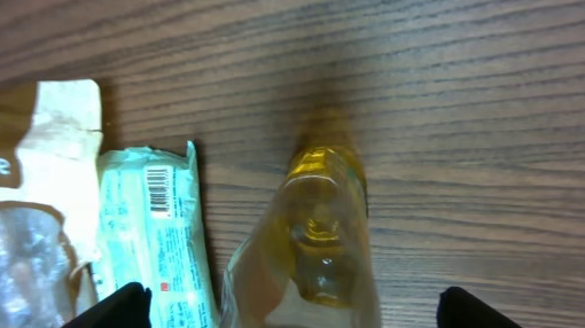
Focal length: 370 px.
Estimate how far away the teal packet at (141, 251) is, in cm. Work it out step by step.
Actual size ≈ 6.2 cm
Endpoints: (101, 257), (203, 243)
Apparent size = √((203 - 101)² + (257 - 243)²) = 103 px
Distance = focal length × actual size / apparent size = 370 × 6.2 / 103 = 22.3 cm
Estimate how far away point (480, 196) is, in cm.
20.8
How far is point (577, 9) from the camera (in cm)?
18.1
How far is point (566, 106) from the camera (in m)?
0.19
